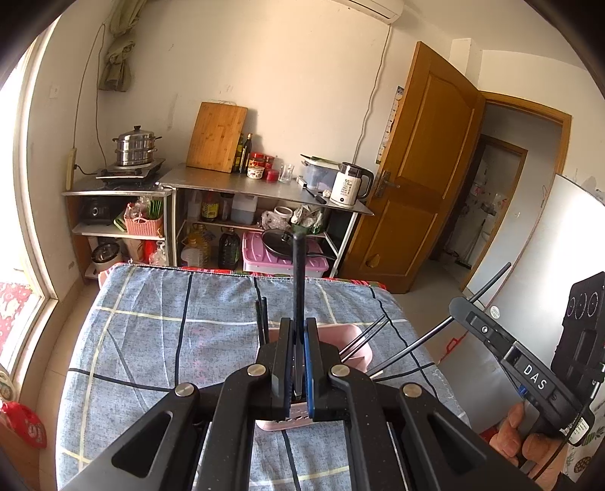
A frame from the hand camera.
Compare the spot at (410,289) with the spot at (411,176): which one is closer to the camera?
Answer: The spot at (411,176)
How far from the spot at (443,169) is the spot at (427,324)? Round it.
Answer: 1.3m
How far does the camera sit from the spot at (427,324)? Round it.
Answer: 1.8m
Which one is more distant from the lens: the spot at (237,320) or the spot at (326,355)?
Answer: The spot at (237,320)
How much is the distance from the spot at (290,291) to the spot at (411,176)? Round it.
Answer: 1.3m
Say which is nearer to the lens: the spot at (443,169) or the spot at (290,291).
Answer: The spot at (290,291)
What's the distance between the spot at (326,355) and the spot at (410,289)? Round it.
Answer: 2.3m
